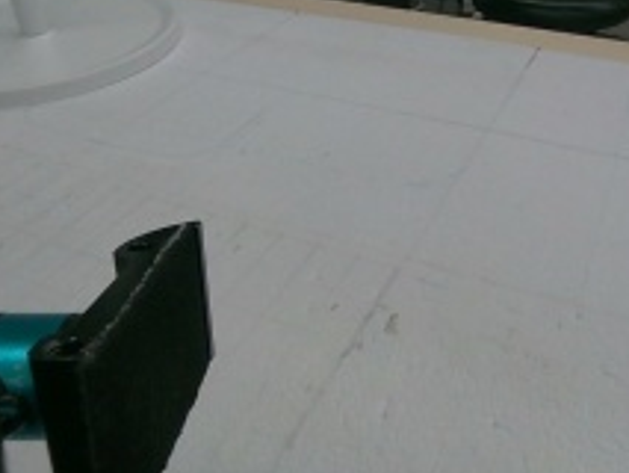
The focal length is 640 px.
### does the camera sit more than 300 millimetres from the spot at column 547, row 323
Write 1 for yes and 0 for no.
0

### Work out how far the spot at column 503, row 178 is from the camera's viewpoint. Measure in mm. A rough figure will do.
328 millimetres

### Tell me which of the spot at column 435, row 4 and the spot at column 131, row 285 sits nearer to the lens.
The spot at column 131, row 285

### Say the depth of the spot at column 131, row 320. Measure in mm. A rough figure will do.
78 millimetres

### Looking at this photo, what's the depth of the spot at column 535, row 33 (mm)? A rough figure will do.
474 millimetres

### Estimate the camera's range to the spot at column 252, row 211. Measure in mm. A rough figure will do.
318 millimetres

